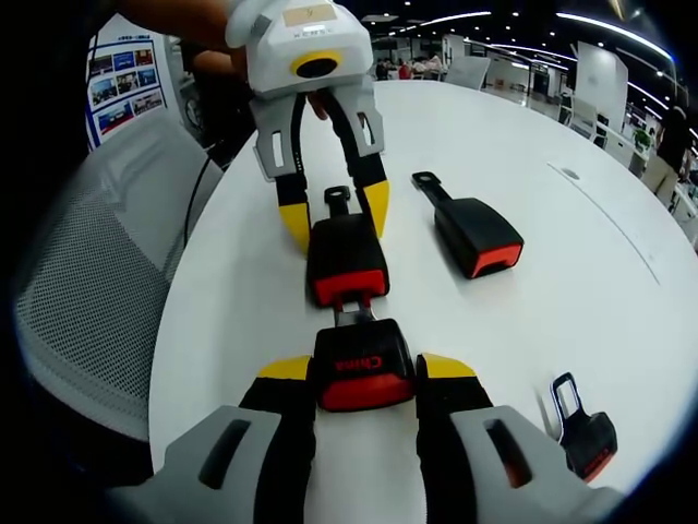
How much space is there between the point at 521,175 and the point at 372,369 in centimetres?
33.6

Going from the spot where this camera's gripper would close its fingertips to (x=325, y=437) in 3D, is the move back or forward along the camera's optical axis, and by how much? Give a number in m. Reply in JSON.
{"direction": "back", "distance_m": 0.026}

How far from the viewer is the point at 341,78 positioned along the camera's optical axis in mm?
116

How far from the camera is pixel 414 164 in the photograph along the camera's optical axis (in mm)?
294

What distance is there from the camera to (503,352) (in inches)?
4.65

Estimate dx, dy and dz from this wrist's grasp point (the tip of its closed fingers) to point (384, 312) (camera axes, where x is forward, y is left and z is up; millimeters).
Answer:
(27, -15, 23)

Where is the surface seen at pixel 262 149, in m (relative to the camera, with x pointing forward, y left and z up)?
(0.148, 0.069, 0.079)

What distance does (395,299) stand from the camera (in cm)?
15.8

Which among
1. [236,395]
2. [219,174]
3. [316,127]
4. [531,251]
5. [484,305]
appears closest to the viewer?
[236,395]

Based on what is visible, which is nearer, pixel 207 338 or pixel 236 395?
pixel 236 395

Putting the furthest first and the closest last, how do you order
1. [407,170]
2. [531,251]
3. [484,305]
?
[407,170], [531,251], [484,305]

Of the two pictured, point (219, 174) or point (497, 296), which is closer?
point (497, 296)

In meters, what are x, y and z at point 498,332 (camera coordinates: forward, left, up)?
(0.128, -0.097, -0.052)

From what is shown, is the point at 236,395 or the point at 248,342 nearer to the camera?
the point at 236,395

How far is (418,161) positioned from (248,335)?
29.7 centimetres

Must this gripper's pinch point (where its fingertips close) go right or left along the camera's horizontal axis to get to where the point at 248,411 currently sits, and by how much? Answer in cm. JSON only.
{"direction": "left", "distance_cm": 4.0}

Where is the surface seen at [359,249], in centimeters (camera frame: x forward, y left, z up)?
(15.5, -0.2, 0.4)

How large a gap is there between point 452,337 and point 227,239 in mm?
239

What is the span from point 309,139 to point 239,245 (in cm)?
31.2

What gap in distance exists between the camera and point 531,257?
165 millimetres

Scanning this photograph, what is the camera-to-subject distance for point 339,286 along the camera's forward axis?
144 millimetres

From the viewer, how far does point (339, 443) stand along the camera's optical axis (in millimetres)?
96

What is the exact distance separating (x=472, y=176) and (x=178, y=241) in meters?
0.445

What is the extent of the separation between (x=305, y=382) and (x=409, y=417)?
0.217ft

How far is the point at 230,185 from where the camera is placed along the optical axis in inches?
13.01

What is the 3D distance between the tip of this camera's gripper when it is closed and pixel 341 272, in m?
0.056

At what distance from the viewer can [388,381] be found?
3.81 inches
